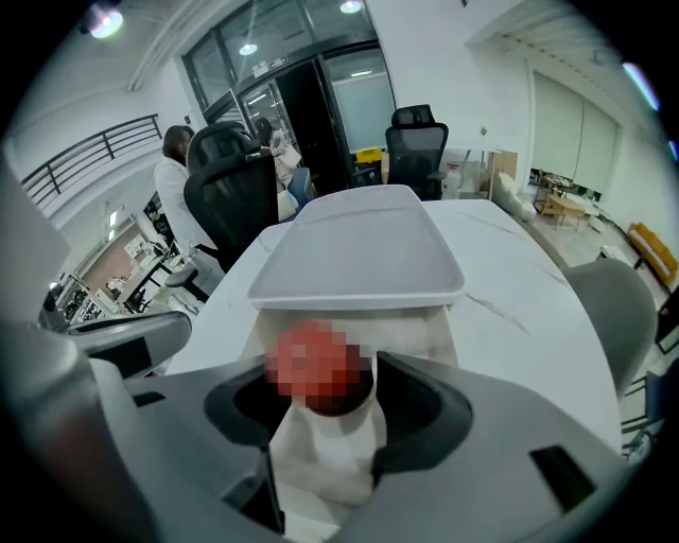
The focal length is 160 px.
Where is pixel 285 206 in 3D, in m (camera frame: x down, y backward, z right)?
(-0.664, -1.418, -0.476)

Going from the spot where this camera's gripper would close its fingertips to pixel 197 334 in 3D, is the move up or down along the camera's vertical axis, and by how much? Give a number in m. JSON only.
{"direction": "down", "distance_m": 0.060}

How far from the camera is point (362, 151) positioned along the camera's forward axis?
2.116m

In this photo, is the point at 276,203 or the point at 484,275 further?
the point at 276,203

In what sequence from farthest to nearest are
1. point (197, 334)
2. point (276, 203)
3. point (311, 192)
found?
point (311, 192)
point (276, 203)
point (197, 334)

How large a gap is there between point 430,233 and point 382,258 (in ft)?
0.196

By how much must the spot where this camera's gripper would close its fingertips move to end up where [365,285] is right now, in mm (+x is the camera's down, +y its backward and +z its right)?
(-46, -13, 29)

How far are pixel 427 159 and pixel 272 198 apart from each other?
1.108 meters

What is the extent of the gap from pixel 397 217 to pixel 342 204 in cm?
10.4

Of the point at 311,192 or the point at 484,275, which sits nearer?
the point at 484,275

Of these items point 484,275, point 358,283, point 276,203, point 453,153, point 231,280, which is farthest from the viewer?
point 453,153

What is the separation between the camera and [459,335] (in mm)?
138

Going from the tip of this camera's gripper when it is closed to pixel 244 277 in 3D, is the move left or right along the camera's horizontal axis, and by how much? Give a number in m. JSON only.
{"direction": "left", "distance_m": 0.198}

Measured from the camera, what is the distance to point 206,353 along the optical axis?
20.7 cm

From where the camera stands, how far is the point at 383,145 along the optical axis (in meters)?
2.151

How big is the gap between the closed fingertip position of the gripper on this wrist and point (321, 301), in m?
0.037

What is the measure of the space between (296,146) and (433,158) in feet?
8.026

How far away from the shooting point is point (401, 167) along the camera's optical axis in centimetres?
107.7

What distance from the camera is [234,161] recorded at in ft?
1.224

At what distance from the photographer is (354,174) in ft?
3.463

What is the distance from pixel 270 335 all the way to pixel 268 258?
0.296 feet

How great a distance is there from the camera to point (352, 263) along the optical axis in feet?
0.462

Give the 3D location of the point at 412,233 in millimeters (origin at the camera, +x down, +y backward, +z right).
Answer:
(-43, -150, 77)

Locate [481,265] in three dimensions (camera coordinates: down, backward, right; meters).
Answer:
(-0.015, -0.190, 0.215)

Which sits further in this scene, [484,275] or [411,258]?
[484,275]

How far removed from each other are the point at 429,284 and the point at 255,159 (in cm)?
63.7

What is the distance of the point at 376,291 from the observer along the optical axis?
0.373ft
